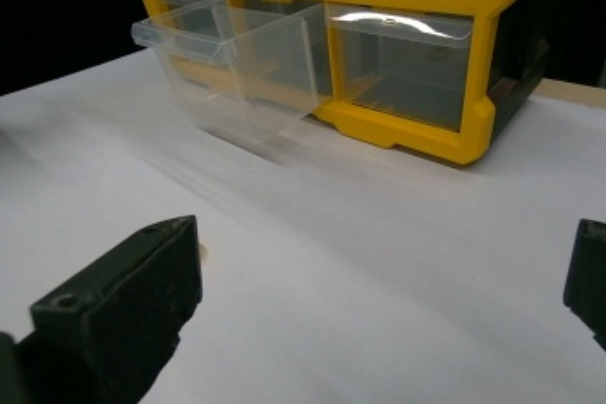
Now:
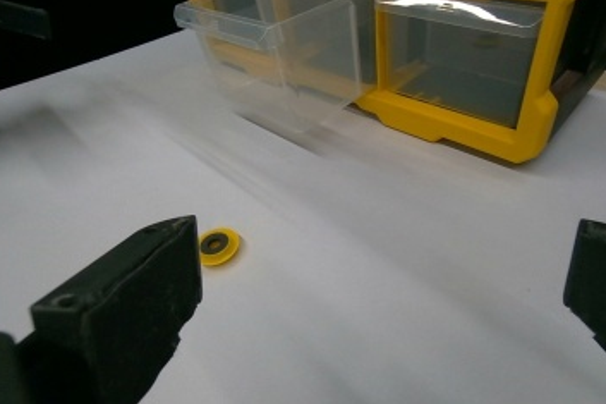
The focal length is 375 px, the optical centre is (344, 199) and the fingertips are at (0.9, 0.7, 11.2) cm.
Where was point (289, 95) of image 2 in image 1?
[246, 107]
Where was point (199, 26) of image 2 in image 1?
[157, 43]
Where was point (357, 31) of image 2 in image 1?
[310, 46]
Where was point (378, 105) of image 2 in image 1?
[335, 115]
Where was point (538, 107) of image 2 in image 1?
[476, 111]
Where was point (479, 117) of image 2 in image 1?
[428, 123]
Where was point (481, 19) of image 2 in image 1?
[420, 32]
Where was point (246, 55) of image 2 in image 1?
[206, 72]
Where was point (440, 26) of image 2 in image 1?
[390, 41]
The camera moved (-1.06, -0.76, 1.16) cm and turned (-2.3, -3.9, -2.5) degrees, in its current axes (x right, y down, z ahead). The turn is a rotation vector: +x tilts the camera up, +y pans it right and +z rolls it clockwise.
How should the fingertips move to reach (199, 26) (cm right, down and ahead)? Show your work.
Match in image 1: (157, 43)
Lens distortion: small
Corrected for the turn = (157, 43) rotated by (2.3, 3.9, 2.5) degrees = (192, 23)
Shift in x = 192 - 199 = -7 px, too small to triangulate
Estimated depth ≈ 26.9 cm
Right of the camera = (x - centre x) · depth / focal length = (199 - 344) · 26.9 / 375 = -10.4 cm
Down from the camera = (y - centre y) · depth / focal length = (26 - 199) · 26.9 / 375 = -12.4 cm
Offset = (right, down, depth) - fingertips = (-10.4, -12.4, 26.9) - (0.9, 0.7, 11.2) = (-11.3, -13.1, 15.7) cm
Would closing now pinch that exact spot? no
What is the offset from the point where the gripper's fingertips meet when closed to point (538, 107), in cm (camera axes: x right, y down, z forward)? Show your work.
Match in image 1: (476, 111)
Lens distortion: small
Corrected for the turn = (476, 111) rotated by (2.3, 3.9, 2.5) degrees = (511, 99)
Shift in x = 511 - 538 = -27 px
Pixels from centre = 511 - 344 = 167 px
Depth = (focal length · move right - pixels from centre · move ahead) / shift = (375 · (-1.06) - 167 · 1.16) / (-27) = (-397.5 - 193.72) / (-27) = -591.22 / (-27) = 21.9 cm
Right of the camera = (x - centre x) · depth / focal length = (538 - 344) · 21.9 / 375 = 11.3 cm
Down from the camera = (y - centre y) · depth / focal length = (107 - 199) · 21.9 / 375 = -5.4 cm
Offset = (right, down, depth) - fingertips = (11.3, -5.4, 21.9) - (0.9, 0.7, 11.2) = (10.4, -6.1, 10.7) cm
Would closing now pinch that exact spot? no
